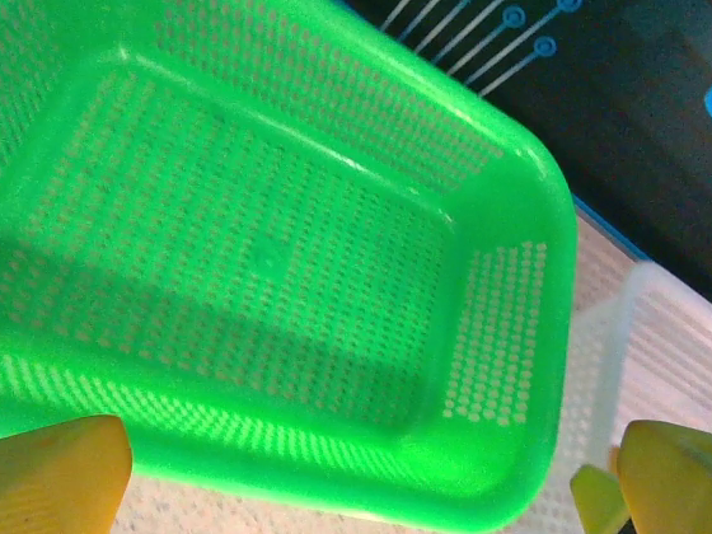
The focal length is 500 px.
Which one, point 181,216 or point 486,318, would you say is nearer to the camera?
point 181,216

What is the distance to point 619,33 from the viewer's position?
370mm

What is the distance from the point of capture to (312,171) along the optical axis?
370mm

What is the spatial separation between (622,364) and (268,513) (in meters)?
0.261

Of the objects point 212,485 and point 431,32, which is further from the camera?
point 431,32

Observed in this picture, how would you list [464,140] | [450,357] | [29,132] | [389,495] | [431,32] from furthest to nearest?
[431,32]
[450,357]
[464,140]
[29,132]
[389,495]

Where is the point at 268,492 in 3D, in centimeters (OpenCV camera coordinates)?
(-3.9, 10.1, 22.2)

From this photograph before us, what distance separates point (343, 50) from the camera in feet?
0.989

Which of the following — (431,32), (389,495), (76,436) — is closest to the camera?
(76,436)

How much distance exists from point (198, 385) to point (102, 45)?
0.216m

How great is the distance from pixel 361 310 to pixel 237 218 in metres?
0.111

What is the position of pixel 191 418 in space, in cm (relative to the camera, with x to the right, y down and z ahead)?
(-8.7, 8.0, 26.1)

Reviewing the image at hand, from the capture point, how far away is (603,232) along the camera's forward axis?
21.34 inches

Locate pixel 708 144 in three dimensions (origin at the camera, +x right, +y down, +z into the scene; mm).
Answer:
(308, -107, 422)

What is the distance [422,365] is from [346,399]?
69 millimetres

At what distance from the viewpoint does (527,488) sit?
29.2cm

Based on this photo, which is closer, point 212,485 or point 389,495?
point 212,485

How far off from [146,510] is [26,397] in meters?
0.123

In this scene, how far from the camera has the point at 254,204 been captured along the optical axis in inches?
13.53

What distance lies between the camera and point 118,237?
30.0cm

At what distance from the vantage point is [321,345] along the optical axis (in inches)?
13.65

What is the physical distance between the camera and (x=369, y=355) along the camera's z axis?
36.2 cm

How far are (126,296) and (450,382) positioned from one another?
9.12 inches
